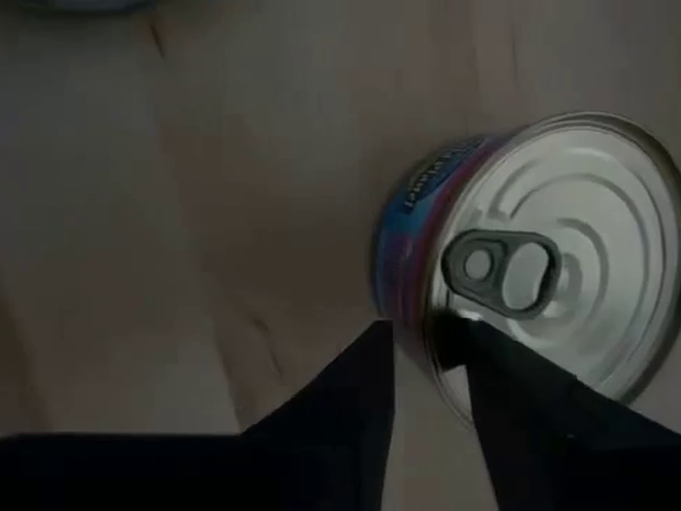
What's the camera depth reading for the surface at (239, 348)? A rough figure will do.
13 cm
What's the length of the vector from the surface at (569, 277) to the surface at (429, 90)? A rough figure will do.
7 cm
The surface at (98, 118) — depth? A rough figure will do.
11 cm
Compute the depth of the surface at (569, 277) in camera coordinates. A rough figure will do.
11 cm
